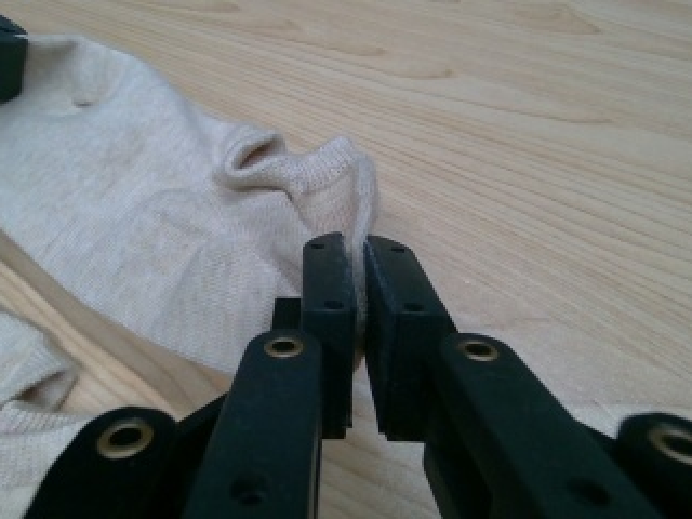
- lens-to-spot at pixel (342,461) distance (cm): 11.6
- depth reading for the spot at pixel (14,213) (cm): 13.8
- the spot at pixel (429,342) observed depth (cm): 7.6
